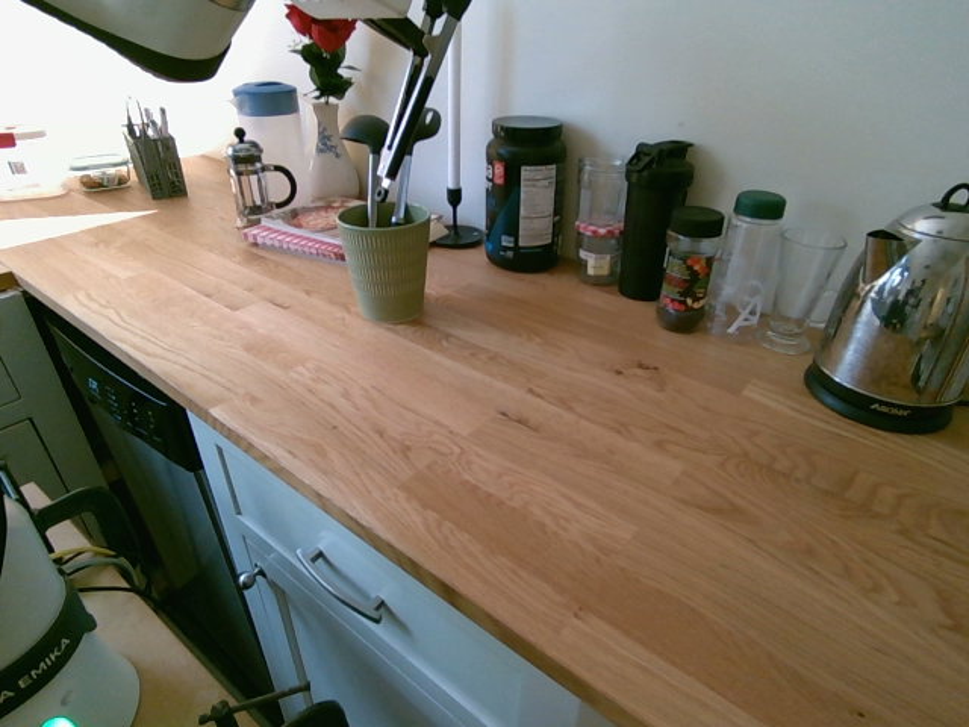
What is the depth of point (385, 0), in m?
0.582
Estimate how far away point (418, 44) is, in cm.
71.8
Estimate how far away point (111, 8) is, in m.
0.448
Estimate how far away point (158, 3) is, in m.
0.466
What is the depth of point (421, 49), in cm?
72.4
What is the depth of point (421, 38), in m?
0.717
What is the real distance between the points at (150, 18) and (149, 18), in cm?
0.1
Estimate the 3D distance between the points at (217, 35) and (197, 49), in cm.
2.0
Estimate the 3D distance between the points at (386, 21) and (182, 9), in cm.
25.6
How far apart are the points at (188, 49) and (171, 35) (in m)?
0.014
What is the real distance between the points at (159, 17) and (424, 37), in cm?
33.1
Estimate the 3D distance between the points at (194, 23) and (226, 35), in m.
0.026
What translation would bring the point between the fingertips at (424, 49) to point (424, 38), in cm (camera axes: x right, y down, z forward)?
0.2, -0.5, -1.5
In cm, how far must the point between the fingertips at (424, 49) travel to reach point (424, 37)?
1.7
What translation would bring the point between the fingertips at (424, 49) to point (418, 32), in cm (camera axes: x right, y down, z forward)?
-0.5, -0.6, -2.6
